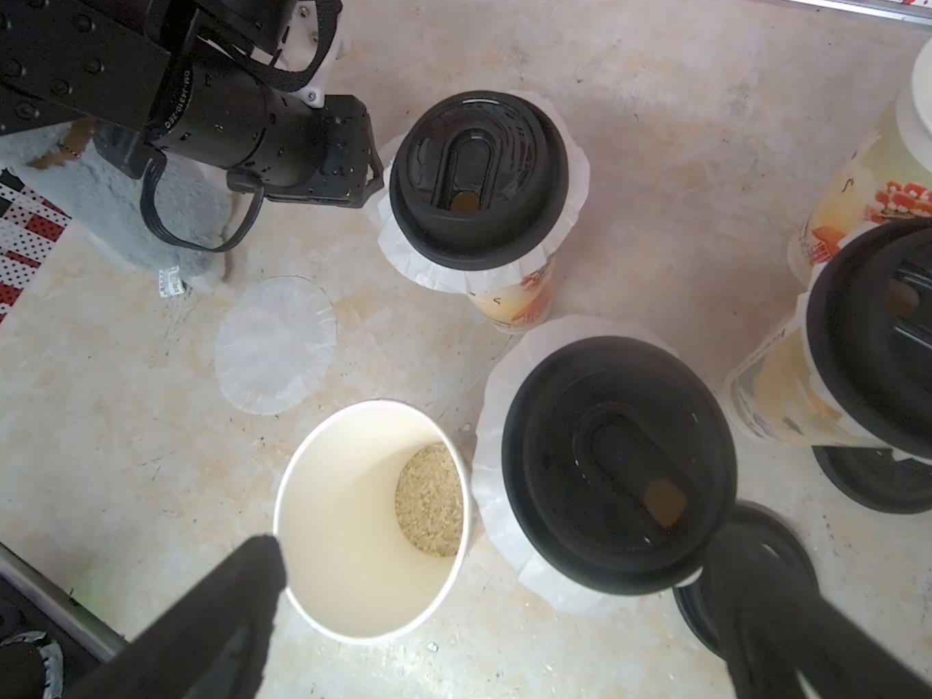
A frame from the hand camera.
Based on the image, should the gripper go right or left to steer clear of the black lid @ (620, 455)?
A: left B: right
A
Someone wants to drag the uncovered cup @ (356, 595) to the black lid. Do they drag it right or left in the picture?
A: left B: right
B
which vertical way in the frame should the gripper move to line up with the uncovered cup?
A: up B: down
B
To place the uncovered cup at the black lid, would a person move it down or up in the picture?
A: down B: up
B
